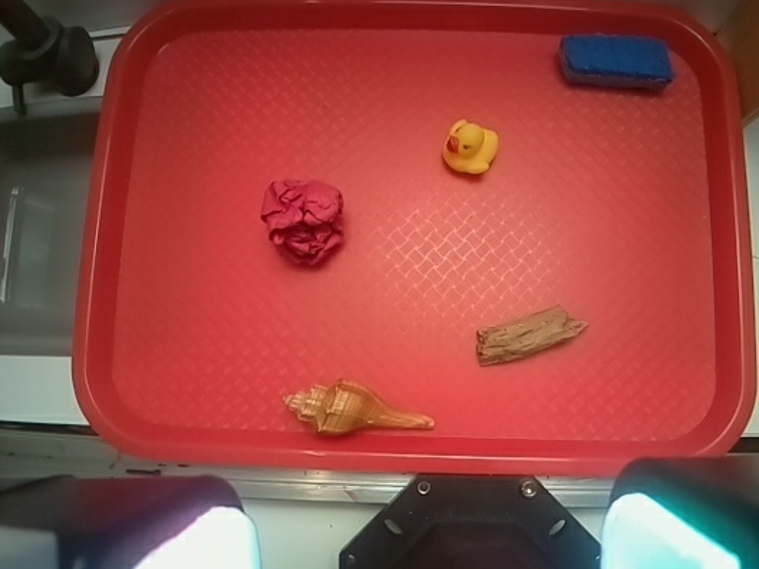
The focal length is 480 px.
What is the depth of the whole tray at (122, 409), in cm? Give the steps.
Physical size: about 42.5 cm
Edges: (86, 222), (747, 243)
Apparent size = sqrt((747 - 86)^2 + (243 - 222)^2) = 661 px
Depth = focal length * physical size / apparent size = 480 * 42.5 / 661 = 30.9 cm
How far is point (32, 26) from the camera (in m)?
0.27
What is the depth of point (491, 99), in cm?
31.6
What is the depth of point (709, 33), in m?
0.30
